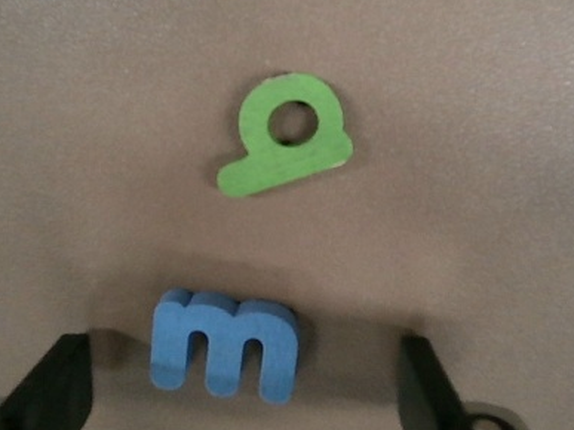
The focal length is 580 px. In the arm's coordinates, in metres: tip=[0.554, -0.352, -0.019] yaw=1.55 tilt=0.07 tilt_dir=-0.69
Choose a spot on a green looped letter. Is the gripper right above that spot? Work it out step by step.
Green looped letter: pixel (287, 135)
Spot straight below the gripper: (244, 373)
Error right in the image ≈ 0.014 m
Error up in the image ≈ 0.069 m
Image right, in the arm's axes = (cos(yaw), sin(yaw)) = (cos(1.55), sin(1.55)) = (0.021, 1.000)
Image up, in the arm's axes = (-sin(yaw), cos(yaw)) = (-1.000, 0.021)
Move = error right × image right + error up × image up = 0.014 × (0.021, 1.000) + 0.069 × (-1.000, 0.021) = (-0.069, 0.015) m
New position = tip + move = (0.554, -0.352) + (-0.069, 0.015) = (0.485, -0.337) m
Distance to move = √((-0.069)² + 0.015²) = 0.071 m
Lined up (within 0.02 m)? 0.071 ≥ 0.02, so no
